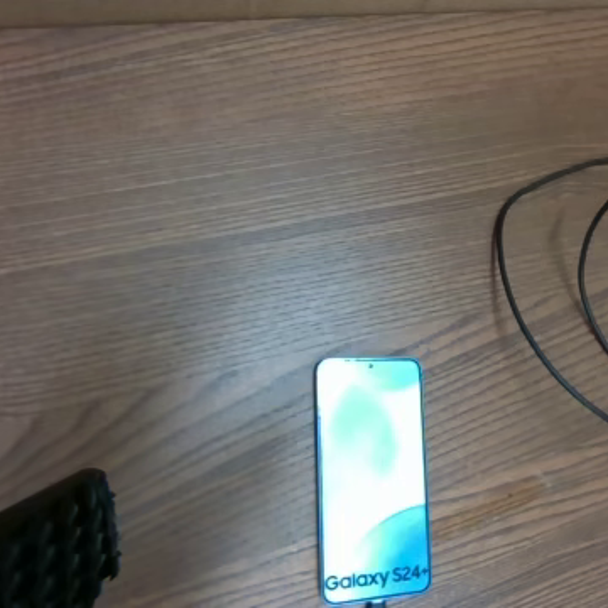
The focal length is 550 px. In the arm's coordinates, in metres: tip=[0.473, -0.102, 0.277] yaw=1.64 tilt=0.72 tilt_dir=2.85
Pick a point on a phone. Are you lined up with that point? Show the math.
Phone: at (369, 389)
Going straight down, the gripper lands at: (248, 439)
Error right in the picture ≈ 0.079 m
Error up in the picture ≈ 0.035 m
Picture right, in the arm's axes = (cos(yaw), sin(yaw)) = (cos(1.64), sin(1.64)) = (-0.069, 0.998)
Picture up, in the arm's axes = (-sin(yaw), cos(yaw)) = (-0.998, -0.069)
Move = error right · picture right + error up · picture up = 0.079 · (-0.069, 0.998) + 0.035 · (-0.998, -0.069) = (-0.040, 0.076) m
Target = tip + move = (0.473, -0.102) + (-0.040, 0.076) = (0.433, -0.026) m
Length of the move = √((-0.040)² + 0.076²) = 0.086 m
Lined up (within 0.02 m)? 0.086 ≥ 0.02, so no
